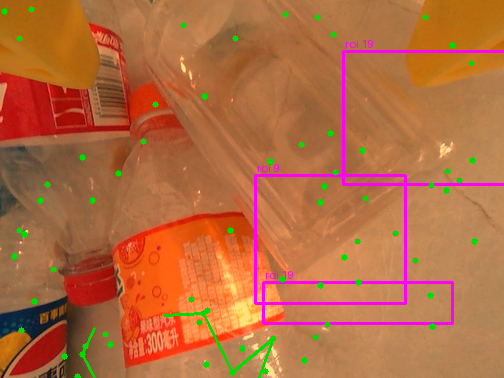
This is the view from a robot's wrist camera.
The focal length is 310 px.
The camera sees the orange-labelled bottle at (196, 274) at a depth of 10 cm.
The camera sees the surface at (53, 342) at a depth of 16 cm.
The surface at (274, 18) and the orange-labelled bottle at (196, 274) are 12 cm apart.
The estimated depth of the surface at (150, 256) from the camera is 10 cm.
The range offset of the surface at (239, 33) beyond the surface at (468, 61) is 8 cm.
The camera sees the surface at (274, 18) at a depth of 15 cm.
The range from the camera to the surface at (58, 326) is 16 cm.
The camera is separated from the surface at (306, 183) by 14 cm.
